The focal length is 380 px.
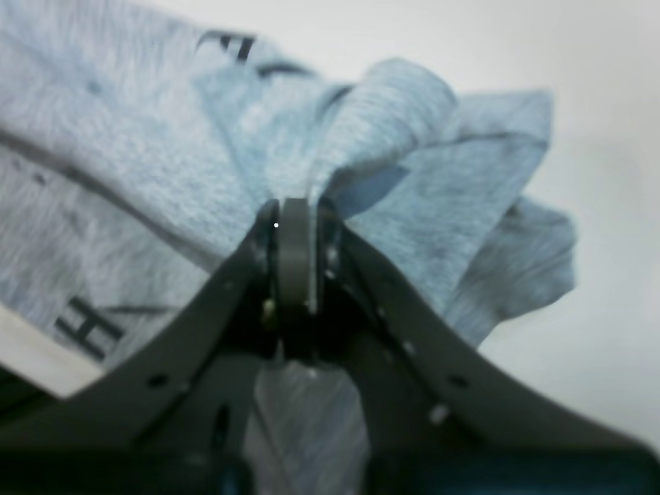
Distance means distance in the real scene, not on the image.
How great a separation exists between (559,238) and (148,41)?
8.65 inches

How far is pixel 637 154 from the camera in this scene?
19.3cm

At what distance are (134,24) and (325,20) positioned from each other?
0.319 ft

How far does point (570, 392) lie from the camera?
0.194 meters

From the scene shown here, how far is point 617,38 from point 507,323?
15.9 centimetres

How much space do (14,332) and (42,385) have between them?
32mm

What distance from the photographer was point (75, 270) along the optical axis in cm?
18.3

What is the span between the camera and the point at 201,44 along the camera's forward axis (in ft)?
0.617

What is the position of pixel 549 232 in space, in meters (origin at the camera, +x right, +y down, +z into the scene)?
(0.100, -0.007, 0.170)

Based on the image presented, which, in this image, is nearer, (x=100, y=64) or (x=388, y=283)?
(x=388, y=283)

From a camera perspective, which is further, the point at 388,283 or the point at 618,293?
the point at 618,293

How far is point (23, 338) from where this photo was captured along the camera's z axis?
20.2cm

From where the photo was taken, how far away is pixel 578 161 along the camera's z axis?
0.635 feet

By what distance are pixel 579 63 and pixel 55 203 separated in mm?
275

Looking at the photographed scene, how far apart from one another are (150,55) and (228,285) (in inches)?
6.44

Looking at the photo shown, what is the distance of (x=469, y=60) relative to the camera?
0.196m

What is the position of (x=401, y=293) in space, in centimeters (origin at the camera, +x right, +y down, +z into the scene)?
(1.5, 1.0, 7.9)

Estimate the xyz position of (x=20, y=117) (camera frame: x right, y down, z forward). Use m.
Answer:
(-0.150, -0.063, 0.182)

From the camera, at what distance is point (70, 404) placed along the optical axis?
0.169ft

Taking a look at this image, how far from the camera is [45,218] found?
0.610ft

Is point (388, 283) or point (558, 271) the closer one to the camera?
point (388, 283)
